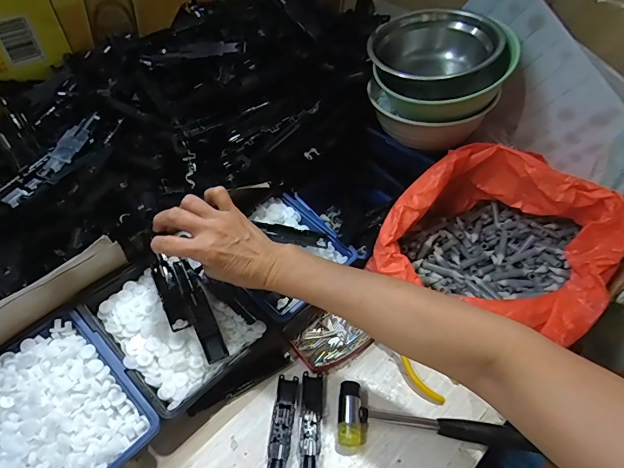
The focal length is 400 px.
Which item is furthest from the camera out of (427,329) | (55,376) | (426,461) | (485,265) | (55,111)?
(485,265)

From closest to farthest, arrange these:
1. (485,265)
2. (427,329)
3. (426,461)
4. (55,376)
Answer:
(427,329) < (55,376) < (426,461) < (485,265)

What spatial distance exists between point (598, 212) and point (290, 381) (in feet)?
1.319

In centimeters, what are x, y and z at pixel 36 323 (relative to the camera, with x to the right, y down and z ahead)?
(-28.1, 9.2, 39.2)

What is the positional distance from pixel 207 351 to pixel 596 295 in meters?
0.415

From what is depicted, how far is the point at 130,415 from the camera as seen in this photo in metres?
0.366

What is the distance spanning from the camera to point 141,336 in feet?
1.322

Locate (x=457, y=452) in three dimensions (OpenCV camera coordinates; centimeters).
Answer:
(14.5, 22.0, 41.0)

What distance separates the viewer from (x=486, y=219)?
0.568 meters

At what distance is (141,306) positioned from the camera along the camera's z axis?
417 mm

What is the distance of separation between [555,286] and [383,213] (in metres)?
0.223

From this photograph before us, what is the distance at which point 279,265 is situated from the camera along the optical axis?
0.375 metres

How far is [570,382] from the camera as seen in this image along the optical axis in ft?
0.871

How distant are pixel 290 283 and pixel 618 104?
1.405ft

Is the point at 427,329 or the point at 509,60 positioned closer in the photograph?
the point at 427,329

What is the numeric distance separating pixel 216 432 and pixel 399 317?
0.233 meters

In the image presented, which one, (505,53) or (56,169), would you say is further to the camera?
(505,53)

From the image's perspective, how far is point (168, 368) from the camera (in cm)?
39.4

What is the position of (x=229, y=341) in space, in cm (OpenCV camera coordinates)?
(-8.8, 11.4, 41.7)

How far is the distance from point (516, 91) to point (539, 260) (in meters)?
0.220

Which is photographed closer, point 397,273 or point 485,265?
point 397,273

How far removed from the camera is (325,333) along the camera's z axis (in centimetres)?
48.9

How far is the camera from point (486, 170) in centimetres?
51.9
